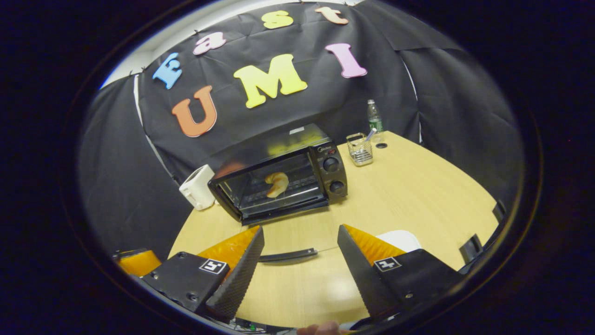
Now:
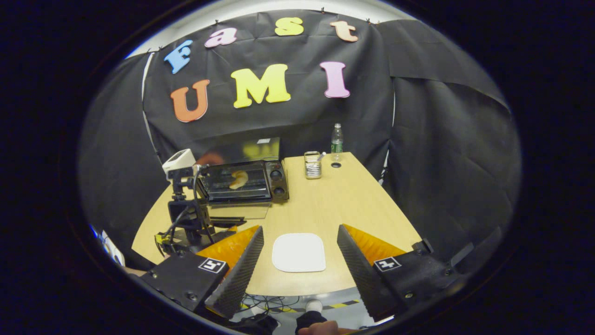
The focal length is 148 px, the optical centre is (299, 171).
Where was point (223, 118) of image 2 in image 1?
[238, 123]
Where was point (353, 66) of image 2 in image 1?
[357, 45]
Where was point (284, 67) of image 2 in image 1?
[289, 56]
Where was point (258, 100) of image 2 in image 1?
[273, 95]
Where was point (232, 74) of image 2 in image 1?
[235, 74]
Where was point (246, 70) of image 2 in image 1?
[249, 66]
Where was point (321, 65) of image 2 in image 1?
[327, 48]
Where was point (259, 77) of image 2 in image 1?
[266, 71]
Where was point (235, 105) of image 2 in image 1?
[248, 105]
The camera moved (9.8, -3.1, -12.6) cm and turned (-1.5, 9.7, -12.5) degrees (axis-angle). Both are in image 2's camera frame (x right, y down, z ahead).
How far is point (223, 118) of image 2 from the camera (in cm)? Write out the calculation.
Same point in image 1: (238, 123)
Lens distortion: too large to triangulate
Depth by eye ≈ 80.5 cm
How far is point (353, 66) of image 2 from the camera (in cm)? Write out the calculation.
Same point in image 1: (357, 45)
Lens distortion: too large to triangulate
Depth by eye ≈ 68.7 cm
